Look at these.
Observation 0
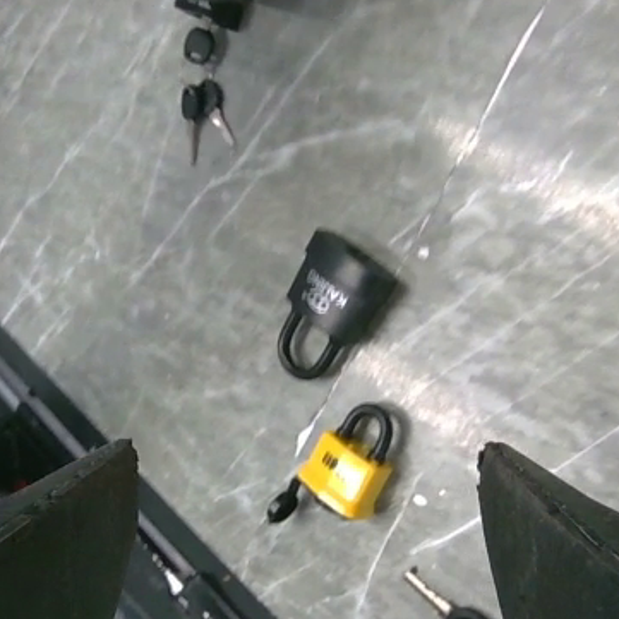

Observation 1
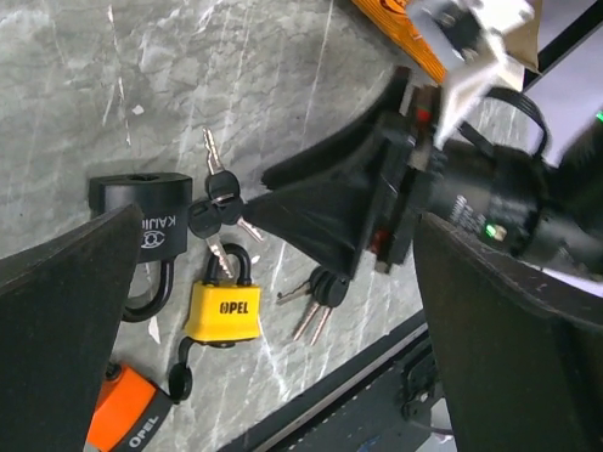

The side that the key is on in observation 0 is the left.
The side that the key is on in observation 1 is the left.
